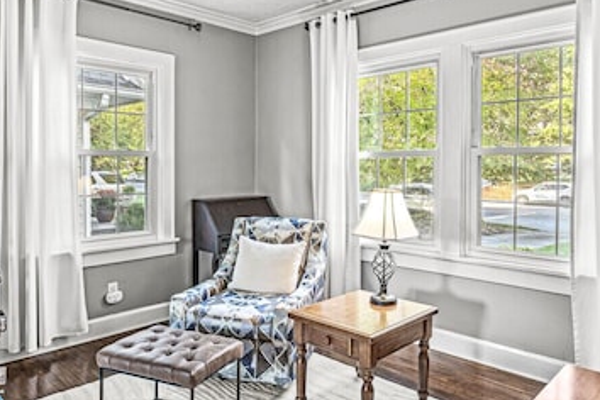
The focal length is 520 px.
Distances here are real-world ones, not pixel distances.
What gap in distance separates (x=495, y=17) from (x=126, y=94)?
2.74 metres

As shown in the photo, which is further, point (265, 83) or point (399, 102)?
point (265, 83)

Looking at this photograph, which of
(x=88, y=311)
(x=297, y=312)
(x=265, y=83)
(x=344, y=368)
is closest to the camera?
(x=297, y=312)

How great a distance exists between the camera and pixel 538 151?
124 inches

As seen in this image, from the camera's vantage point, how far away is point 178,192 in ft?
14.2

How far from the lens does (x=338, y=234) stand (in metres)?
4.05

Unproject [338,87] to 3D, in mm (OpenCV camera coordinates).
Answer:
(300, -880, 4000)

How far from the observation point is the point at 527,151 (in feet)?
10.5

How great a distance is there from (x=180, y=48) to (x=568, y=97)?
9.63 ft

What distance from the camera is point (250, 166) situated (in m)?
4.84

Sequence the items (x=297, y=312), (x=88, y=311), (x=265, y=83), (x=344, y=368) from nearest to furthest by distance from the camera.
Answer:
(x=297, y=312) → (x=344, y=368) → (x=88, y=311) → (x=265, y=83)

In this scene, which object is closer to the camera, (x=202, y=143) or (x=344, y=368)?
(x=344, y=368)

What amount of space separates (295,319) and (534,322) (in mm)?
1492

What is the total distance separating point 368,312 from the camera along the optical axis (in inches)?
109

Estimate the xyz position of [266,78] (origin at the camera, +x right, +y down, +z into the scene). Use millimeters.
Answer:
(-299, -1116, 4738)

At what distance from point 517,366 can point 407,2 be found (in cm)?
254

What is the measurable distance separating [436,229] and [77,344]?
8.64 feet

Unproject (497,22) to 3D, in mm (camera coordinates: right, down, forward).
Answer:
(1243, -1115, 3178)

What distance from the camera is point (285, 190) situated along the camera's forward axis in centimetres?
459

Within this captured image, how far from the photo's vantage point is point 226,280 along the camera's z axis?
3528mm

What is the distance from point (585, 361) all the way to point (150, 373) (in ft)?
7.40

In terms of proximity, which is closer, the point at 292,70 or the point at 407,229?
the point at 407,229

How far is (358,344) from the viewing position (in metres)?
2.47
